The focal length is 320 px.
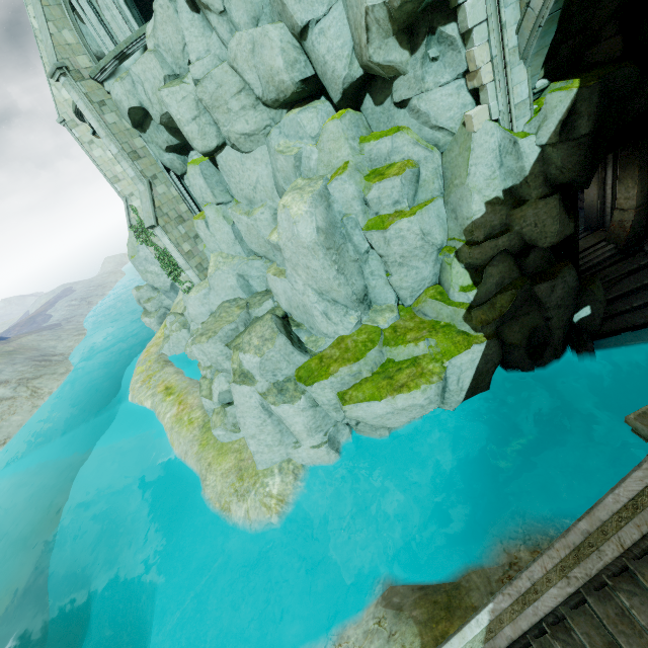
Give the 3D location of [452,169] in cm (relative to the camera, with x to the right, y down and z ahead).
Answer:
(385, -464, 973)

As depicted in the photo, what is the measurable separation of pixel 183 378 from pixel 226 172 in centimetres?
1352

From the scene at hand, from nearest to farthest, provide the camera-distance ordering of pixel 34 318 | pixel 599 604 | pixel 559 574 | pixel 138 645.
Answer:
pixel 599 604 → pixel 559 574 → pixel 138 645 → pixel 34 318

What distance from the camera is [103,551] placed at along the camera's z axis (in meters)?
16.0

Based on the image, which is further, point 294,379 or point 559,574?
point 294,379

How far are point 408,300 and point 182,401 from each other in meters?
14.4

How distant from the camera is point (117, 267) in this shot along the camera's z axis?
257 ft

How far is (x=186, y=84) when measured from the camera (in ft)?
38.8

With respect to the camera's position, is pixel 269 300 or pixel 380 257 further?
pixel 269 300

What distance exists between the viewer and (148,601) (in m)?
12.6

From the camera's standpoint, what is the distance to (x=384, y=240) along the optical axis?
10680 mm

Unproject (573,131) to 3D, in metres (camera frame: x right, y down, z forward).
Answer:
(6.14, -4.74, 7.97)

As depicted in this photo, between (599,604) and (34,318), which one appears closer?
(599,604)

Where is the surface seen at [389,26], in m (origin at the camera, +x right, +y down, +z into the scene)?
(1.60, -7.27, 7.93)

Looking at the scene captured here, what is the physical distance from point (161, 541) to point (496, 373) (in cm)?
1528

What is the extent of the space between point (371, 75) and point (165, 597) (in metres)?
18.4

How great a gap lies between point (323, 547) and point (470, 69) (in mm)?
14230

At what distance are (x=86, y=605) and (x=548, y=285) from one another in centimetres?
2464

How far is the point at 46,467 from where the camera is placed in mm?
25406

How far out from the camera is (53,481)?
25.0 metres

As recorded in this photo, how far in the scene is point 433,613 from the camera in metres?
6.90

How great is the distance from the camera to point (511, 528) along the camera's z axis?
8422 mm

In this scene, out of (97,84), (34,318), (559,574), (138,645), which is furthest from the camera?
(34,318)
